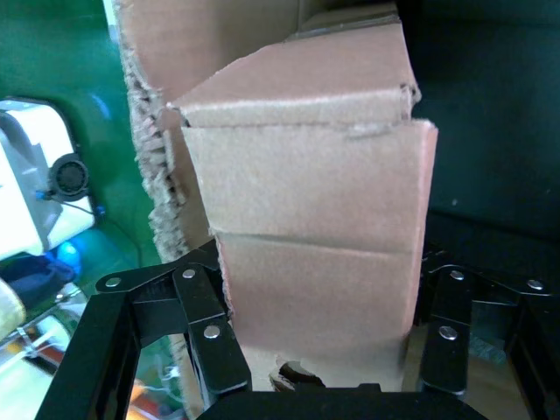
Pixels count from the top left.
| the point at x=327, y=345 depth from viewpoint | 12.1cm. |
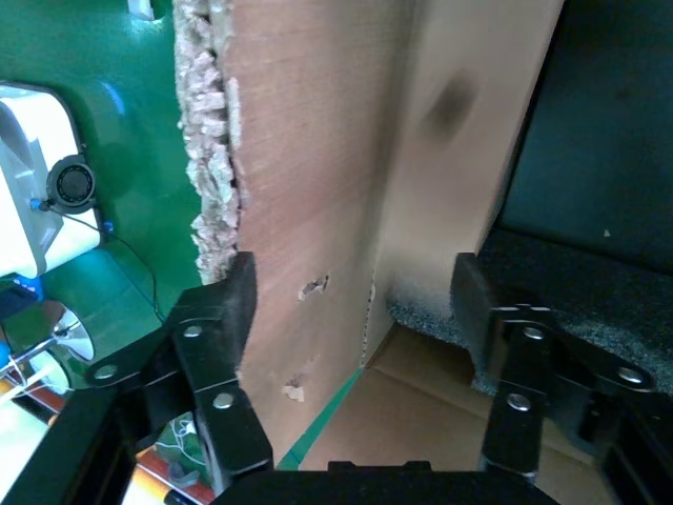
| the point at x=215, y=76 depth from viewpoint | 12.7cm. |
